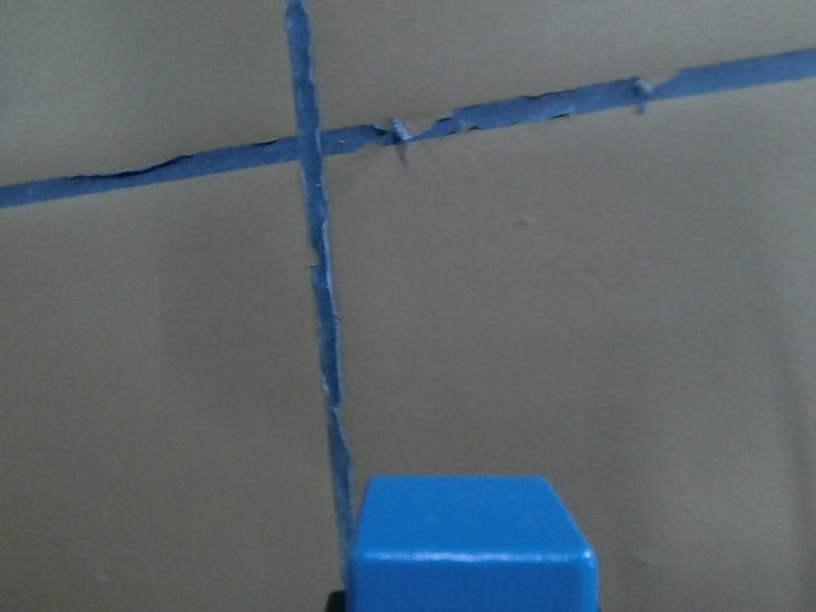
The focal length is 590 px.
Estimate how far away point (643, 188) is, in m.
0.209
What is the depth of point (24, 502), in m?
0.262
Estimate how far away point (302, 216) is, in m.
0.236
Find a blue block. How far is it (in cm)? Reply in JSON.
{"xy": [443, 542], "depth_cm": 9.6}
